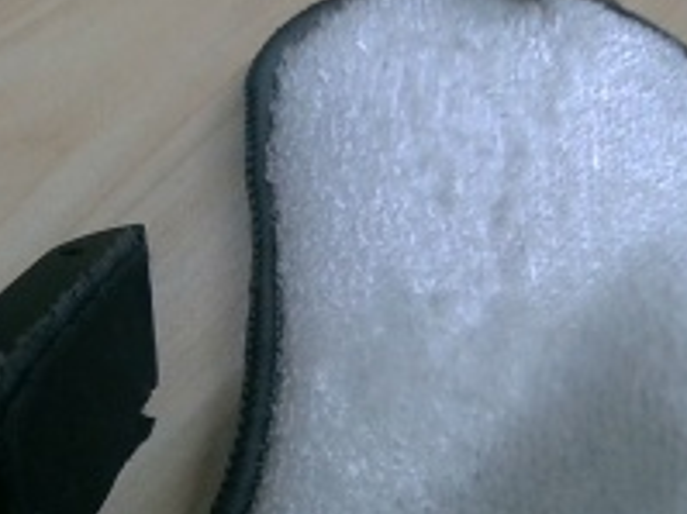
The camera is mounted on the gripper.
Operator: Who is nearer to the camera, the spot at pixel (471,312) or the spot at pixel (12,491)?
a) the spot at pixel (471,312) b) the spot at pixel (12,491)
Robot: b
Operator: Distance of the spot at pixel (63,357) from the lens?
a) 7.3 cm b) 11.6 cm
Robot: a
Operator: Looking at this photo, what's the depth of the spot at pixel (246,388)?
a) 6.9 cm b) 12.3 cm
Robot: b
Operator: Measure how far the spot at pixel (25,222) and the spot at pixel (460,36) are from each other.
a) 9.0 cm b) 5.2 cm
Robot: a
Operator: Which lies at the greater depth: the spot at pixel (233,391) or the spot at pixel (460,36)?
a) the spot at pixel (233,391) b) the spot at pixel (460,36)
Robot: b
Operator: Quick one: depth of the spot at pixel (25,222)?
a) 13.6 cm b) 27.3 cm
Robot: a
